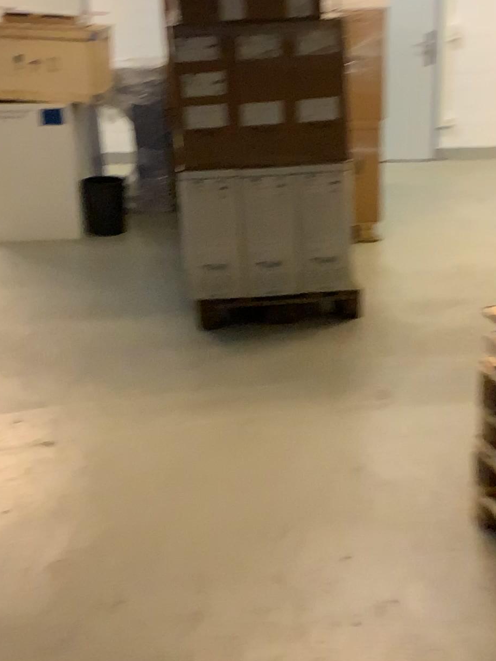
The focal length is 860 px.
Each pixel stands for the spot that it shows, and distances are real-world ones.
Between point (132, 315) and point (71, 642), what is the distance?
2.20 meters

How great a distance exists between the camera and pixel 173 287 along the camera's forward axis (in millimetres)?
4595

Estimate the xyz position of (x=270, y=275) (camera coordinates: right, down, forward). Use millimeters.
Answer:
(102, -255, 3951)

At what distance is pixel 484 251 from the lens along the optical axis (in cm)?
482

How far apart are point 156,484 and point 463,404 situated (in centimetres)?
120

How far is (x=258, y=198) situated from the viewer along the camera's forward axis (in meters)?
3.83

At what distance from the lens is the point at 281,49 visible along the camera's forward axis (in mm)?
3622

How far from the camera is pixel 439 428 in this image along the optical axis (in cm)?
309

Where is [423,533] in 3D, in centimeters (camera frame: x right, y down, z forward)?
(51, 58, 253)

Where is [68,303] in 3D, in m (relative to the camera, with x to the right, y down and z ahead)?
(-0.92, -0.14, 4.44)

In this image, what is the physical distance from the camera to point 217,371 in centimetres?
360

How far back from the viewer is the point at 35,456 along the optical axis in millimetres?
3036

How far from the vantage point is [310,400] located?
333 cm

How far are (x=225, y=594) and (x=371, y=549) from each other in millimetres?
434

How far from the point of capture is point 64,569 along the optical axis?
2.47 meters

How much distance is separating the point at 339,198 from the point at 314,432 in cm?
123
